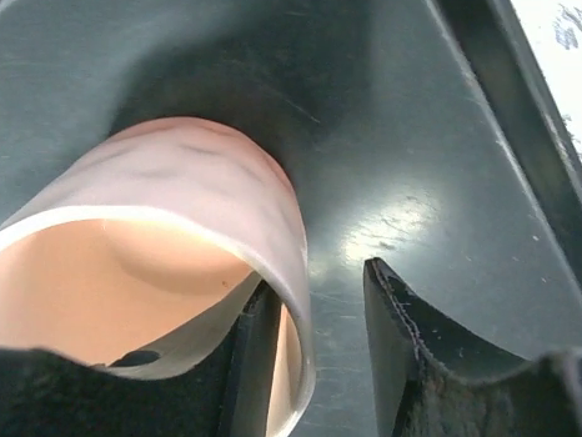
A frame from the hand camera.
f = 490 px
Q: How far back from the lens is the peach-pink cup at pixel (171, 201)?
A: The peach-pink cup at pixel (171, 201) sits about 114 mm away.
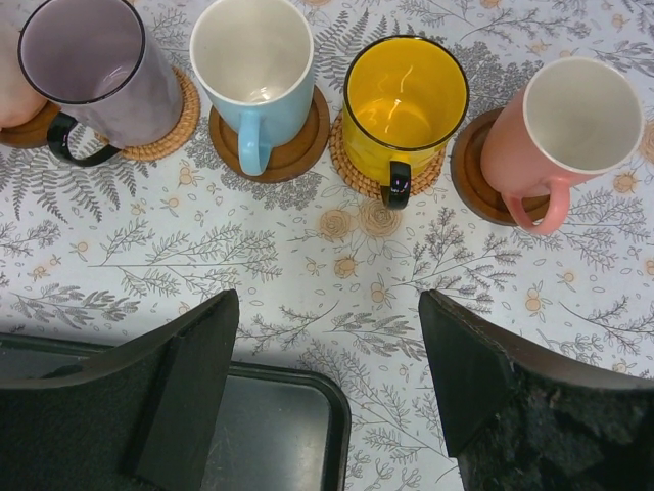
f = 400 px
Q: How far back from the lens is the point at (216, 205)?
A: The point at (216, 205) sits about 359 mm away.
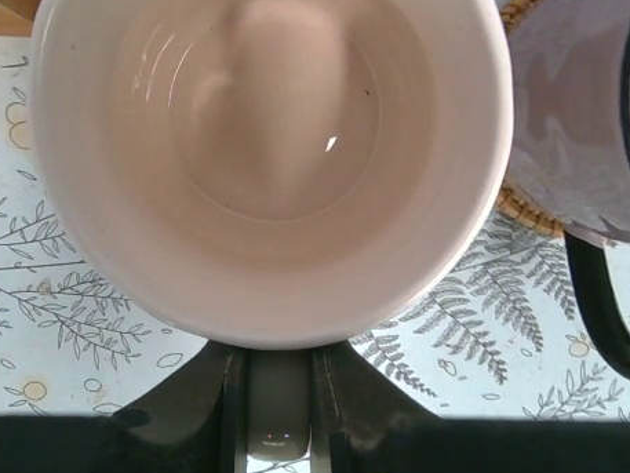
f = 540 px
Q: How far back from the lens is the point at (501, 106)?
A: The point at (501, 106) sits about 97 mm away.
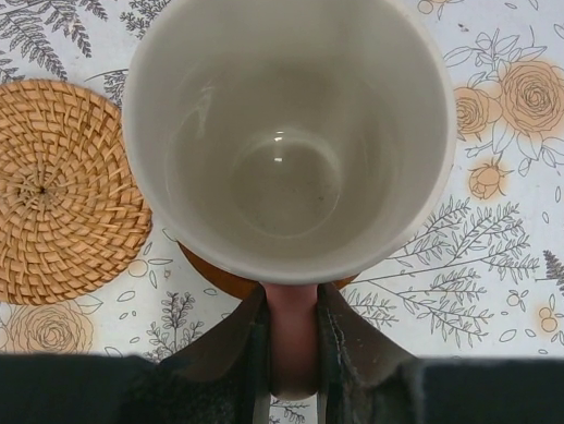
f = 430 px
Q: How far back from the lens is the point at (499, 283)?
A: The point at (499, 283) sits about 220 mm away.
